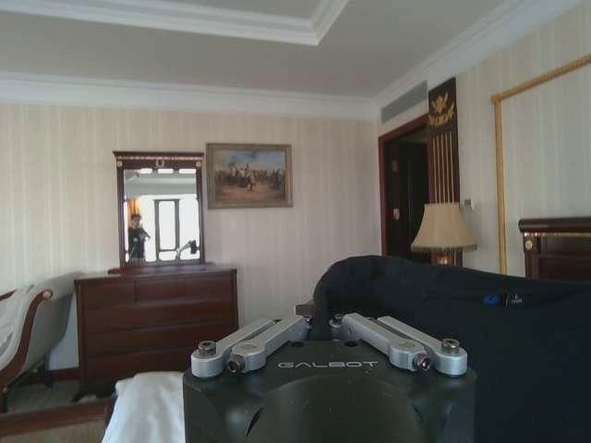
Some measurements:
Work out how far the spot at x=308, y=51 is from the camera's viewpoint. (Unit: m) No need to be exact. Around 2.7 metres
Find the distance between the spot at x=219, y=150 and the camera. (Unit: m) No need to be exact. Around 3.3 metres
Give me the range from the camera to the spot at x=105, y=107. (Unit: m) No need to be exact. Around 3.0 metres
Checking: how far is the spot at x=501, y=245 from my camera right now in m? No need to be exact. Around 2.3 metres
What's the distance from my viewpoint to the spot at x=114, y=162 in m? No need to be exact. Around 3.1 metres
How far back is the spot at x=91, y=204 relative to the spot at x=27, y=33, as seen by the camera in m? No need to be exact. Around 0.7 metres
